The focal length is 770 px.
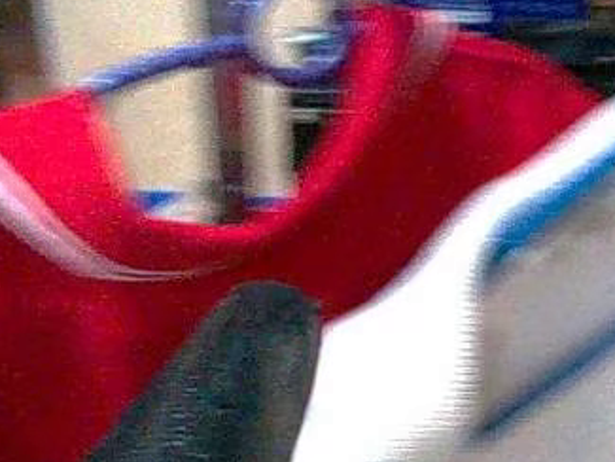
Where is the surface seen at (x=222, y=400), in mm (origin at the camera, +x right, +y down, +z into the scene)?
(-8, 16, 73)

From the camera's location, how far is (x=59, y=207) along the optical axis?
0.860 feet

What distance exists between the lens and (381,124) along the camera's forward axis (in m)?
0.304

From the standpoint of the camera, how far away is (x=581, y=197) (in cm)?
19.7

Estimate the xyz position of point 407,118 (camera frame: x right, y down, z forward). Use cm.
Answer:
(4.1, -4.6, 31.5)

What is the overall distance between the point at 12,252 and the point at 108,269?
32mm

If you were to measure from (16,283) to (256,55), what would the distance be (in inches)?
4.68

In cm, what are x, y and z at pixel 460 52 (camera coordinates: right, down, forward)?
(6.5, -7.6, 32.0)

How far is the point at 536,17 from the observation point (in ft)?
3.236

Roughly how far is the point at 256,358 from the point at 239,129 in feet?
0.873

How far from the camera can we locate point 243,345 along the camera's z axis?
0.272ft

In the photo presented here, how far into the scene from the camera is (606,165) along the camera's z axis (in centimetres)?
19.8

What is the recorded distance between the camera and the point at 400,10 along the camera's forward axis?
30.8 cm

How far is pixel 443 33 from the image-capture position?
1.047ft

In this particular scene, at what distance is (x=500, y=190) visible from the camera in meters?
0.193
